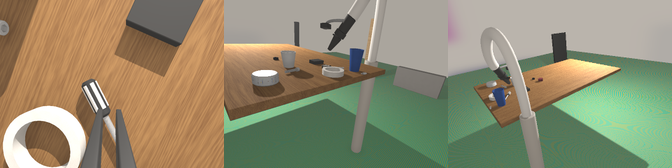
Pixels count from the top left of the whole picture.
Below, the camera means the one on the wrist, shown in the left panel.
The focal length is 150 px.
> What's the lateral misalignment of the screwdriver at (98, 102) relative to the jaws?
1.4 cm to the left.
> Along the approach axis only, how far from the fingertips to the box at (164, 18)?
10.7 cm.
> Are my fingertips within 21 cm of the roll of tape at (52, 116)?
Yes.
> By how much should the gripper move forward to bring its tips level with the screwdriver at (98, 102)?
6.3 cm.
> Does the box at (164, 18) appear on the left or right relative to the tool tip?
Right.
